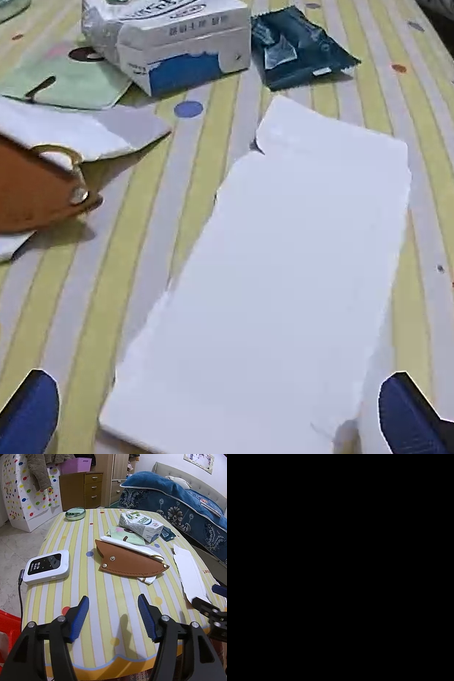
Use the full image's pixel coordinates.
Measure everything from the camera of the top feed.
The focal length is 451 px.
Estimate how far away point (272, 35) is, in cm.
24.0
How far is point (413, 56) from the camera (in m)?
0.255
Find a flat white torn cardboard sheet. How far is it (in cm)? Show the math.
Location: (271, 289)
Edges: (186, 261), (380, 339)
Apparent span = sqrt((380 - 186)**2 + (339 - 261)**2) = 209 px
Actual span ~ 7.5 cm
Distance from the camera = focal length * actual span / apparent span = 451 * 7.5 / 209 = 16.2 cm
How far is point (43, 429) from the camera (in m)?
0.099
